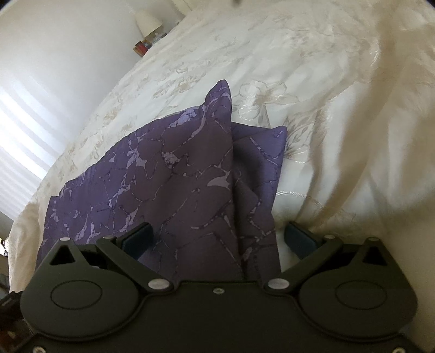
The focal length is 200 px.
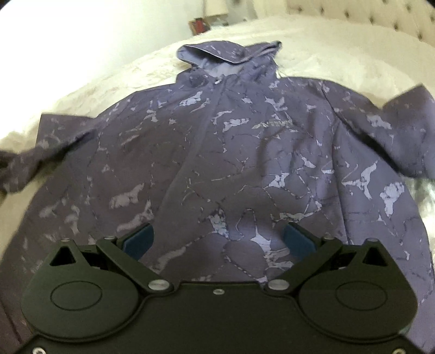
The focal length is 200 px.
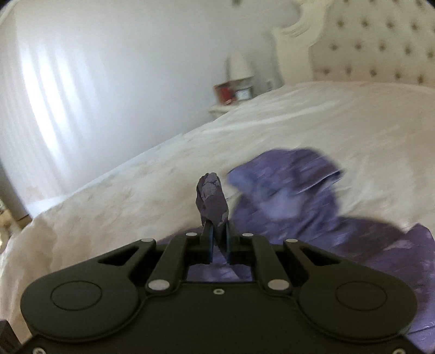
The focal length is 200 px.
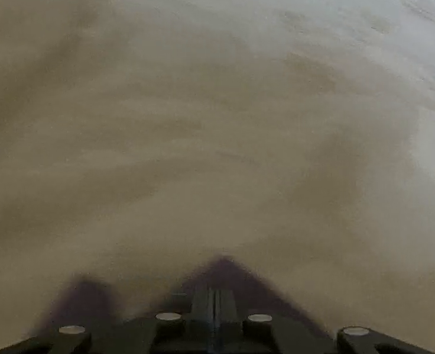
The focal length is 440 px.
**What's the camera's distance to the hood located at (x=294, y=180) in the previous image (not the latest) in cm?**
Approximately 38.9 cm

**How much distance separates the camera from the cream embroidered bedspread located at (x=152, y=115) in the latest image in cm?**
Approximately 27.6 cm

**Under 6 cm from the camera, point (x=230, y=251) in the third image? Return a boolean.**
False

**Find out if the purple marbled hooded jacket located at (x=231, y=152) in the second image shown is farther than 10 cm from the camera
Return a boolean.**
True

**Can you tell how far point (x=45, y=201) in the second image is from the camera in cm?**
Approximately 18.7 cm

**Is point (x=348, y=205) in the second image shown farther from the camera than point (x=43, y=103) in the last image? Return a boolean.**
False

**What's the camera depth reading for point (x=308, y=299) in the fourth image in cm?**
Approximately 18.9 cm

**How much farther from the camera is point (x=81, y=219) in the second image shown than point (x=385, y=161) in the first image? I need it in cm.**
7.6 cm

